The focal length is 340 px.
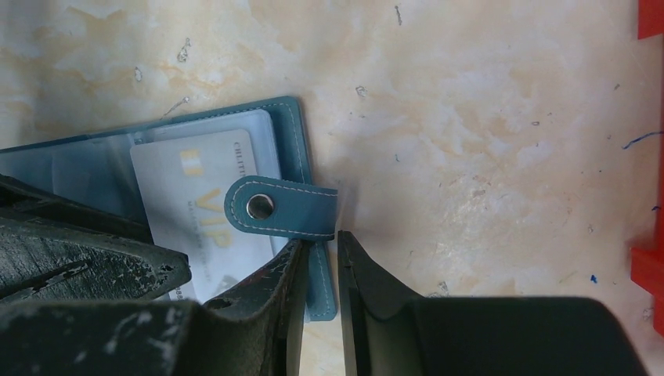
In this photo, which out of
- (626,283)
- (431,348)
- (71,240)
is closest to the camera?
(431,348)

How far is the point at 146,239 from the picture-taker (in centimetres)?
15.4

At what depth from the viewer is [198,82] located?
0.147m

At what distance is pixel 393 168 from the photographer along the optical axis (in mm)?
142

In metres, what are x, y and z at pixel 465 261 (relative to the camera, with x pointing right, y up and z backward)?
(0.057, -0.031, -0.145)

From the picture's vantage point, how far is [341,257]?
0.117 metres

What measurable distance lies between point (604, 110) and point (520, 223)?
51 mm

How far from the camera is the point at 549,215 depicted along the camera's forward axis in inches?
5.33

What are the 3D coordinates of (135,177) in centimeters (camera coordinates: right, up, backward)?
(-9.0, 0.6, -15.3)

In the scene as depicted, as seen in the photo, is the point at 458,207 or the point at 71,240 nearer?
the point at 71,240

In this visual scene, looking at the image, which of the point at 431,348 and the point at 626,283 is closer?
the point at 431,348

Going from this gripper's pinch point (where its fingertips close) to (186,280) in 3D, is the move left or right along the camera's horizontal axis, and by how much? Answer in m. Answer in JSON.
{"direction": "left", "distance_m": 0.057}

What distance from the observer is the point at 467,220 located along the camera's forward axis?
141 mm

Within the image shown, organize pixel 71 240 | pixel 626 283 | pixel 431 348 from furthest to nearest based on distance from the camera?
pixel 626 283, pixel 71 240, pixel 431 348

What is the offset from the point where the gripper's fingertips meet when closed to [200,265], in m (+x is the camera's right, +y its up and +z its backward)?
(-0.055, -0.014, -0.004)

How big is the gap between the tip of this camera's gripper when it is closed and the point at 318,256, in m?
0.010

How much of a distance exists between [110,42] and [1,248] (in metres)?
0.095

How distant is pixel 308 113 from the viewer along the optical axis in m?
0.142

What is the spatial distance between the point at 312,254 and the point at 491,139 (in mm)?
89

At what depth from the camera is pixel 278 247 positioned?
0.144m

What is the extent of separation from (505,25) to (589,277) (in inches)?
4.20

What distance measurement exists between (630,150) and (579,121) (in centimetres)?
2.2

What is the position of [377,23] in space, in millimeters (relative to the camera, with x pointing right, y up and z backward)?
(17, 65, -130)

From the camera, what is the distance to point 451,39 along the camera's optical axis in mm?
127

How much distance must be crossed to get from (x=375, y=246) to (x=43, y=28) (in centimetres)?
18.1

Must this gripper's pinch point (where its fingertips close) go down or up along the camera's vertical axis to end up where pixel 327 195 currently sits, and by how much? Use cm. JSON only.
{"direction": "up", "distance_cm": 1.8}

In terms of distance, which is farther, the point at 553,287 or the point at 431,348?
the point at 553,287
